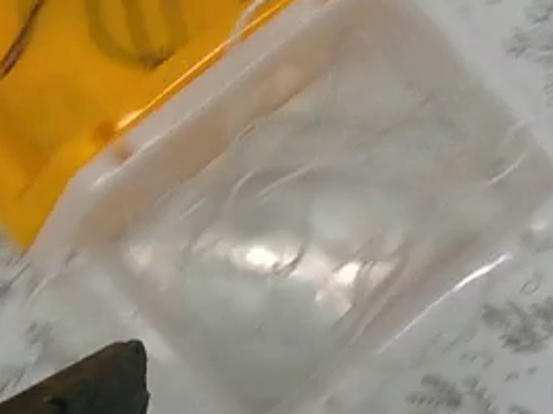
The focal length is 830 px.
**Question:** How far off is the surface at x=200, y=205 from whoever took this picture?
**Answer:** 0.358m

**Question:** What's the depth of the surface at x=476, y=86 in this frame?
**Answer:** 0.296m

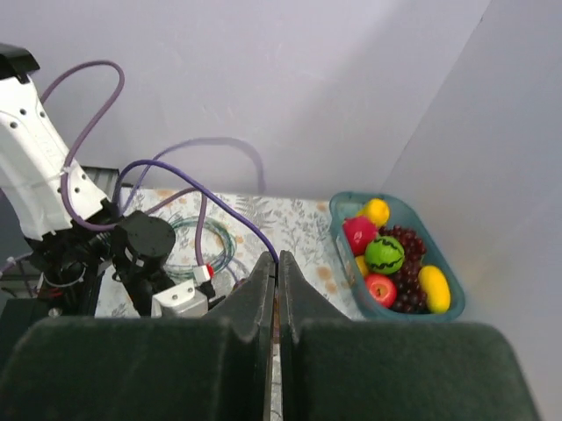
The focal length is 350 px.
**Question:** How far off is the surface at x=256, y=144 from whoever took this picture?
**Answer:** 0.858m

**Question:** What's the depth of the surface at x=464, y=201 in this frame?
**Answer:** 0.763m

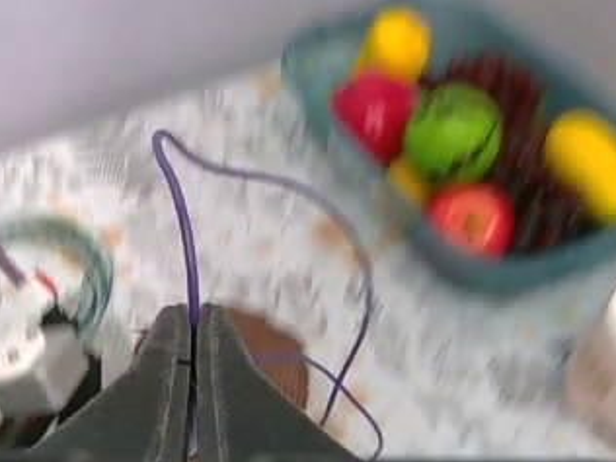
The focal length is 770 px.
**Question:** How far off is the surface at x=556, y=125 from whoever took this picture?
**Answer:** 0.745m

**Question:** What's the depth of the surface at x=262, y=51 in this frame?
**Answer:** 0.946m

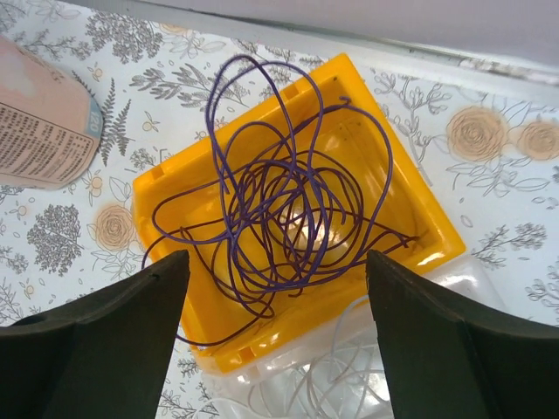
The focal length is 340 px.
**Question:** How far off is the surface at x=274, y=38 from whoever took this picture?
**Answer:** 0.282m

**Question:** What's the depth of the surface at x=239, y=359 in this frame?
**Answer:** 0.181m

